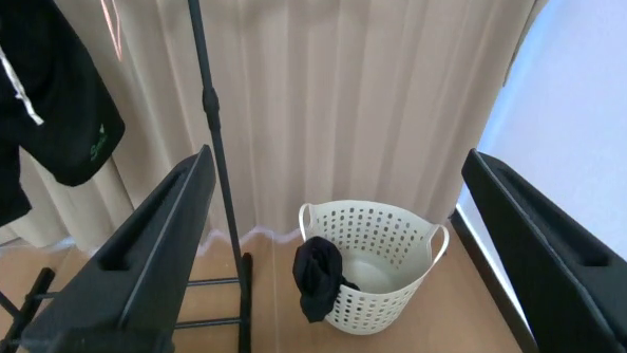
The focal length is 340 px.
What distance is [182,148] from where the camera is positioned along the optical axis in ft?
3.839

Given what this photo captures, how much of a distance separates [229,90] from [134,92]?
0.886ft

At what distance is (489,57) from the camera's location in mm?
1071

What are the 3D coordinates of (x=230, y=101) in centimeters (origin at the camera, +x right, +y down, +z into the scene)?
(-26.0, -23.3, 107.6)

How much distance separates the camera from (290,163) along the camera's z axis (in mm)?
1263

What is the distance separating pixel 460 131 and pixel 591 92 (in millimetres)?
432

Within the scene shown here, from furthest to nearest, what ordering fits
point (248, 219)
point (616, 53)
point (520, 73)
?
point (248, 219), point (520, 73), point (616, 53)

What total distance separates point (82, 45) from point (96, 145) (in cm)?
22.1

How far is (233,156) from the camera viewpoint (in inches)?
48.02

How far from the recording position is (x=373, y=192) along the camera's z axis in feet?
4.655

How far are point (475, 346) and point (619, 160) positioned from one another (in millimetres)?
733

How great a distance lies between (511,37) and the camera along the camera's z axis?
3.282 ft

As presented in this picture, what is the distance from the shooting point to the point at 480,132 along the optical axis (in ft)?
4.058

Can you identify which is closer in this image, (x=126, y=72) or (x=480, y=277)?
(x=126, y=72)

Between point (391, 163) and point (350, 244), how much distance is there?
1.184 ft

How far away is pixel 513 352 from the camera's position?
3.741 ft

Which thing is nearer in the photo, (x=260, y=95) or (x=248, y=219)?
(x=260, y=95)

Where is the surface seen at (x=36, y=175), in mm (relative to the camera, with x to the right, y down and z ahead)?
(-960, -2, 1169)

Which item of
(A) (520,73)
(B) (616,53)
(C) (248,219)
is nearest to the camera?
(B) (616,53)

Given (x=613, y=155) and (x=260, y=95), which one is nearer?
(x=613, y=155)

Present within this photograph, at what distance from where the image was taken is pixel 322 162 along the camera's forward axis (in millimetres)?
1278

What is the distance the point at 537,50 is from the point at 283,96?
0.808 metres

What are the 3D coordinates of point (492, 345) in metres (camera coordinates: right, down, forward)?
(0.619, 0.582, 1.159)
